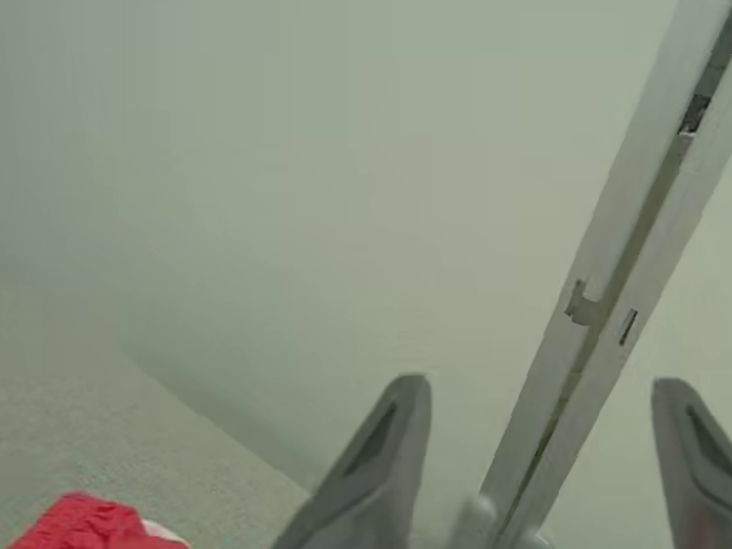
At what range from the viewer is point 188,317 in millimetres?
844

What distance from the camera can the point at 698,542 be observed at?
0.073 metres

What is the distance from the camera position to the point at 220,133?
0.760 m

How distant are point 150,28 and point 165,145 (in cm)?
12.7

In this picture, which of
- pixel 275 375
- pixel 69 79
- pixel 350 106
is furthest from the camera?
pixel 69 79

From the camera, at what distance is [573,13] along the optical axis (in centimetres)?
49.9

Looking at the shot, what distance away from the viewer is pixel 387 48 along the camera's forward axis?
2.002ft

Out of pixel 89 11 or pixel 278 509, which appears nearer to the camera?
pixel 278 509

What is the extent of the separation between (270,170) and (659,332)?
44.6cm

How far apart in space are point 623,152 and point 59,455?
1.481 ft

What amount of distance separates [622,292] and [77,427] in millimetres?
417

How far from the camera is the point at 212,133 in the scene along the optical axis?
76.7 cm

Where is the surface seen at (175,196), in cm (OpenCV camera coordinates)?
(-21.8, -8.9, 82.4)

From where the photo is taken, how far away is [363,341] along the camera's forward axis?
68.4cm

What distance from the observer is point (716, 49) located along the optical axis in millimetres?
434

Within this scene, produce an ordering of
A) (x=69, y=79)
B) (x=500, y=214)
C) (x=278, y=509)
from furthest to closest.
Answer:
(x=69, y=79) > (x=500, y=214) > (x=278, y=509)

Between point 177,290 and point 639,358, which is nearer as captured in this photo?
point 639,358

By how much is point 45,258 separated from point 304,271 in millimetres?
453

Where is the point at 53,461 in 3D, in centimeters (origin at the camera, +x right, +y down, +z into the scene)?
(-18.3, 11.3, 40.9)

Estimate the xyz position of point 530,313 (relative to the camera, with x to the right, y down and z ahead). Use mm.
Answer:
(151, 35, 561)

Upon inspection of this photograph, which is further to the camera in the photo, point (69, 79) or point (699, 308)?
point (69, 79)

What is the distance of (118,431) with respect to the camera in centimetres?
45.5

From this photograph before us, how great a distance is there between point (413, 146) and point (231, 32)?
0.250 meters
